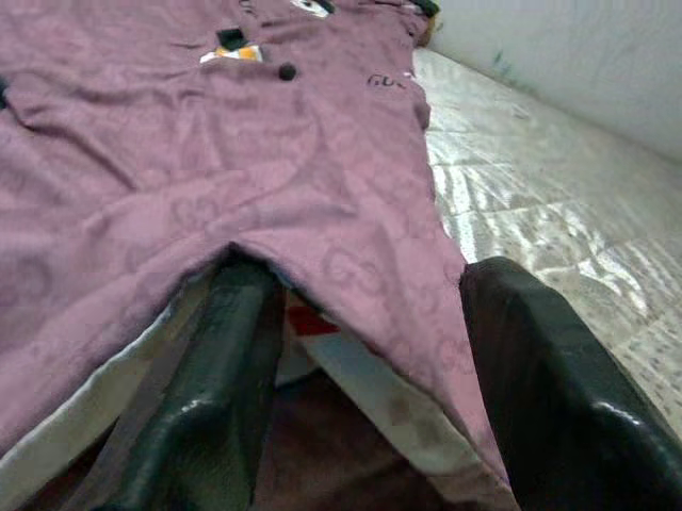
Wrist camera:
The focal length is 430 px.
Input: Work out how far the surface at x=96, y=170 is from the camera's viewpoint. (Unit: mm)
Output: 271 millimeters
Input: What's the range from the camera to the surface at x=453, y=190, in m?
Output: 0.517 meters
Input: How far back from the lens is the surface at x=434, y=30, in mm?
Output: 1218 millimeters
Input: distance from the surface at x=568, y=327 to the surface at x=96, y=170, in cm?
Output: 28.4 centimeters
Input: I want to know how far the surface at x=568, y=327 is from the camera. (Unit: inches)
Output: 2.7 inches
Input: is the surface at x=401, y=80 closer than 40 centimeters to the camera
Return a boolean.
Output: False
